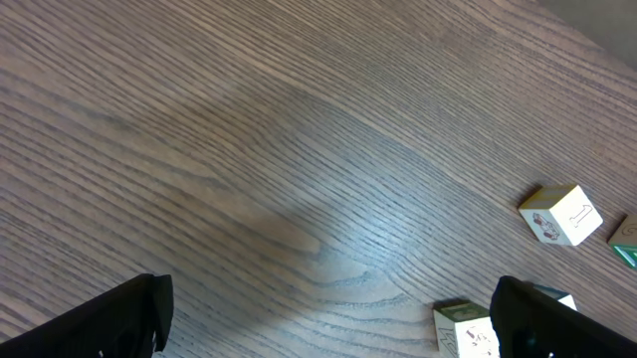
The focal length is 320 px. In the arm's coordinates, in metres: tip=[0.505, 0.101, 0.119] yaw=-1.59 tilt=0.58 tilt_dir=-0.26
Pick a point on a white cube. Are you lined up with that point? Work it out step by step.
White cube: at (558, 212)
Going straight down, the gripper lands at: (291, 250)
Error right in the image ≈ 0.175 m
Error up in the image ≈ 0.025 m
Image right, in the arm's axes = (cos(yaw), sin(yaw)) = (cos(-1.59), sin(-1.59)) = (-0.019, -1.000)
Image up, in the arm's axes = (-sin(yaw), cos(yaw)) = (1.000, -0.019)
Move = error right * image right + error up * image up = 0.175 * (-0.019, -1.000) + 0.025 * (1.000, -0.019) = (0.022, -0.175) m
Target = tip + move = (0.505, 0.101) + (0.022, -0.175) = (0.527, -0.074) m
Distance to move = sqrt(0.022^2 + (-0.175)^2) = 0.176 m
Lined up (within 0.02 m)? 0.176 >= 0.02, so no
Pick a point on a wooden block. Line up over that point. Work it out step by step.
Wooden block: at (622, 242)
Going straight down, the gripper lands at: (291, 250)
Error right in the image ≈ 0.247 m
Error up in the image ≈ 0.004 m
Image right, in the arm's axes = (cos(yaw), sin(yaw)) = (cos(-1.59), sin(-1.59)) = (-0.019, -1.000)
Image up, in the arm's axes = (-sin(yaw), cos(yaw)) = (1.000, -0.019)
Move = error right * image right + error up * image up = 0.247 * (-0.019, -1.000) + 0.004 * (1.000, -0.019) = (-0.001, -0.247) m
Target = tip + move = (0.505, 0.101) + (-0.001, -0.247) = (0.504, -0.146) m
Distance to move = sqrt((-0.001)^2 + (-0.247)^2) = 0.247 m
Lined up already (within 0.02 m)? 0.247 >= 0.02, so no
